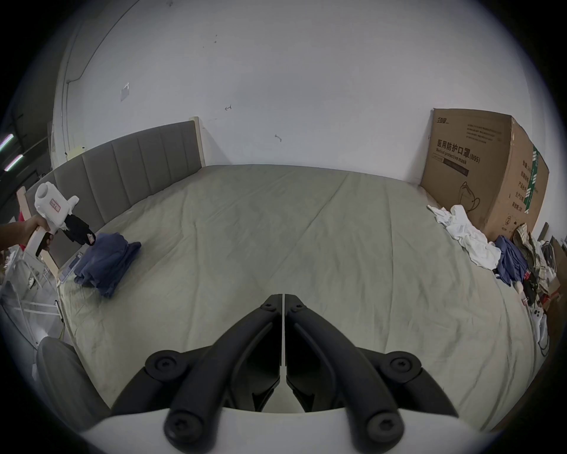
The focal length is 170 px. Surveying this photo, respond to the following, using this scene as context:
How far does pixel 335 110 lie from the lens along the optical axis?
0.76m

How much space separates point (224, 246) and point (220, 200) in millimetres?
268

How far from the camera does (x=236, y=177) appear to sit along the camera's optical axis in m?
0.80

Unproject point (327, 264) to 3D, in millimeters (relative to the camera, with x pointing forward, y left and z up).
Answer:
(324, -88, -73)

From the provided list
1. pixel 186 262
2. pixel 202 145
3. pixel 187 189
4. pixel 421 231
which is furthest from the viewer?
pixel 202 145

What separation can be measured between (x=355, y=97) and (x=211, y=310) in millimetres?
1082

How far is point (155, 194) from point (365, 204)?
980 mm

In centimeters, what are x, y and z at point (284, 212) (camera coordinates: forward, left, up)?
(49.7, -0.5, 4.5)

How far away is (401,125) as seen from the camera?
0.68 metres

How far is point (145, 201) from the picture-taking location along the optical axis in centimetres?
64.3

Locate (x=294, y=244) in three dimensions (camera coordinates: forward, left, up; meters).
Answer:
(0.375, -0.026, -0.039)

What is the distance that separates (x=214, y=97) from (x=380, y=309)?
1.34 meters

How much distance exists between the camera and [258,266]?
0.33m

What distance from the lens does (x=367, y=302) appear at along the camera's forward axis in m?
0.25

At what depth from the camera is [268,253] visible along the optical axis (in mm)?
354

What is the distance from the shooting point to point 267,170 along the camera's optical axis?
2.898ft

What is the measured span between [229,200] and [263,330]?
21.95 inches

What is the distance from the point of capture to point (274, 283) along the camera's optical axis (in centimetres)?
29.0

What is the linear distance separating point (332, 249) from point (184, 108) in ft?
4.55

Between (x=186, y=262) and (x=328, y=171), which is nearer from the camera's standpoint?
(x=186, y=262)

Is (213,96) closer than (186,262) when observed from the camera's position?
No

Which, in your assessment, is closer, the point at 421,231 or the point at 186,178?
the point at 421,231

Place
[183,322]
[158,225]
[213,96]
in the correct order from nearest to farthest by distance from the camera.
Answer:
[183,322]
[158,225]
[213,96]
